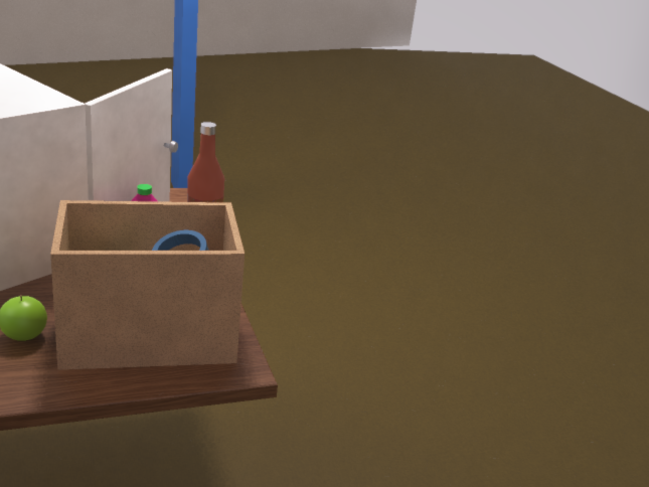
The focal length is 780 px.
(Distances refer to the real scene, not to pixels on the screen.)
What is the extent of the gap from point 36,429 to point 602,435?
5.383ft

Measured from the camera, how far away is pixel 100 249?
4.671 feet

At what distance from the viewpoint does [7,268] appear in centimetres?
149.3

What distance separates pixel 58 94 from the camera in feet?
5.005

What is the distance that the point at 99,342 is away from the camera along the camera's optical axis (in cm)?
129.6

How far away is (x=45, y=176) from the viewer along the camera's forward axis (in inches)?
58.34

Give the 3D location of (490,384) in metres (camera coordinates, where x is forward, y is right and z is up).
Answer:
(2.509, 0.539, -0.459)

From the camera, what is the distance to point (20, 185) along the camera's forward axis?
1448 mm

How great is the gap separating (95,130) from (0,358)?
475 mm

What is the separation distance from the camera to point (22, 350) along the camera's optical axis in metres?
1.340

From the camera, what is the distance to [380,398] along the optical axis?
2.379m

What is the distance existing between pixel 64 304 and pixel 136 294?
11.2 centimetres

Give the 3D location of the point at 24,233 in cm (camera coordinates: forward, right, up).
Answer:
(149.3, -57.2, 1.8)

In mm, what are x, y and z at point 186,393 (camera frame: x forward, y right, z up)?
(1284, -228, -249)

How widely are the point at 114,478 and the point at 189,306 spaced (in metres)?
0.884

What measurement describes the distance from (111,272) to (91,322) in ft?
0.328

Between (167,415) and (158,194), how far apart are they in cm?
70.4

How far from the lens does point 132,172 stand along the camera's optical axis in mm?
1703
